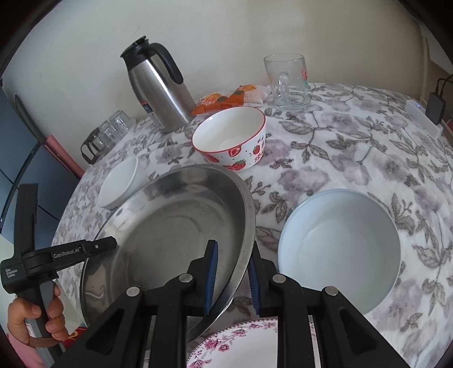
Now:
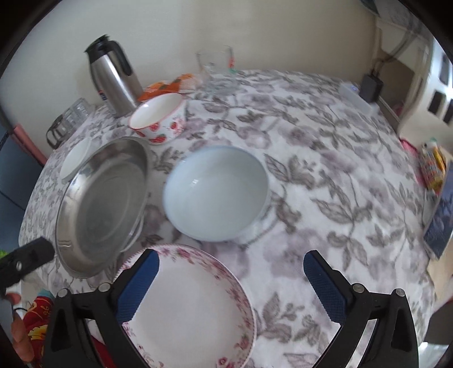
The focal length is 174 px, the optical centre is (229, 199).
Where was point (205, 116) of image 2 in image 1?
[286, 138]
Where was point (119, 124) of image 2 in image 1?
[170, 141]
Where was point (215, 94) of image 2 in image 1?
[288, 110]
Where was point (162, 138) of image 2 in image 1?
[241, 165]
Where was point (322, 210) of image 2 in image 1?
[420, 257]
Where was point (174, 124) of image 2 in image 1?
[257, 148]
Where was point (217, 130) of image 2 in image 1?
[306, 158]
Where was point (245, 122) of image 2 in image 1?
[337, 149]
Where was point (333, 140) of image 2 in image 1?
[419, 172]
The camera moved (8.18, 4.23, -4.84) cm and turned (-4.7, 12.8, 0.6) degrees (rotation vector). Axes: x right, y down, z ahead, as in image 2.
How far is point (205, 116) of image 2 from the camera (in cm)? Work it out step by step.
Match in image 1: (286, 138)
Lens distortion: too large to triangulate
Depth ≈ 32.2 cm
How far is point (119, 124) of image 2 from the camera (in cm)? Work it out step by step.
Match in image 1: (170, 141)
Lens distortion: too large to triangulate
Depth ≈ 37.6 cm
